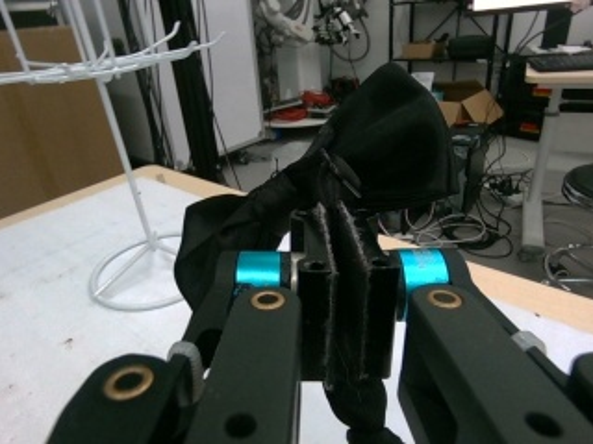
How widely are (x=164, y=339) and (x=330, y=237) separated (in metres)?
0.276

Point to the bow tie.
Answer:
(378, 147)

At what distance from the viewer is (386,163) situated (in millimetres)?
115

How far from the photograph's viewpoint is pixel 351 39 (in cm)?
300.4

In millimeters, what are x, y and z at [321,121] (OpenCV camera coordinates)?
(181, -733, 2925)

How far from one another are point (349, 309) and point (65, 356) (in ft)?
1.048

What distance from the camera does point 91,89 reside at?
187.8cm

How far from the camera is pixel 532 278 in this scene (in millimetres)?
1374

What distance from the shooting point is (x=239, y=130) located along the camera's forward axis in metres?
2.527

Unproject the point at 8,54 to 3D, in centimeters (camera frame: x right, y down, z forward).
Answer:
(-117.8, -68.6, 160.9)

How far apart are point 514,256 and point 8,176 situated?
2.099 m

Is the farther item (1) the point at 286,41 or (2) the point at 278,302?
(1) the point at 286,41

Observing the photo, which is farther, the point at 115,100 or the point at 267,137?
the point at 267,137

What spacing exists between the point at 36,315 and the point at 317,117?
278.9 centimetres

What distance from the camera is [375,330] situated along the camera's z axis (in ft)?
0.271

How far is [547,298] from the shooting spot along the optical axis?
0.355 meters

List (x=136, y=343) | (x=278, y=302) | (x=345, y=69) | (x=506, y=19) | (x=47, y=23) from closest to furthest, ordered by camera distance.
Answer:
(x=278, y=302) < (x=136, y=343) < (x=47, y=23) < (x=506, y=19) < (x=345, y=69)

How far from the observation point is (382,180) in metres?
0.116
